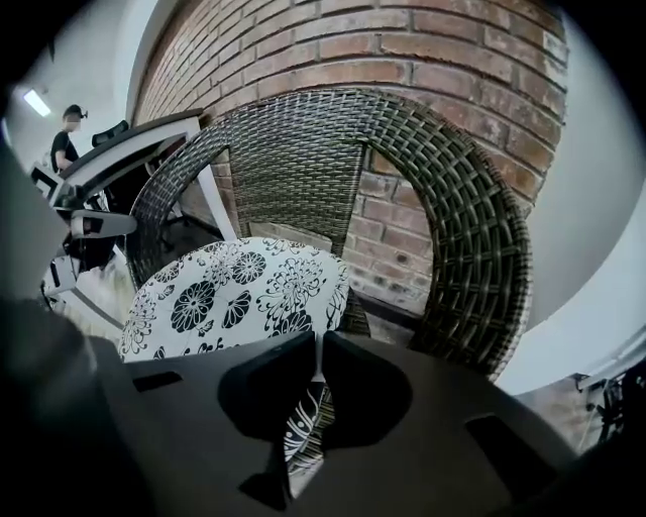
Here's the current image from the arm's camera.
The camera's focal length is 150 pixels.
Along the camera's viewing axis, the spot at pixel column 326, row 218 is 274 millimeters out.
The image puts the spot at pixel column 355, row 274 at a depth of 532 millimeters.
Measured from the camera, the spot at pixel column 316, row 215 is 282 millimeters away.
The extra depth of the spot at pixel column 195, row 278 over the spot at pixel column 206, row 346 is 90 millimeters.
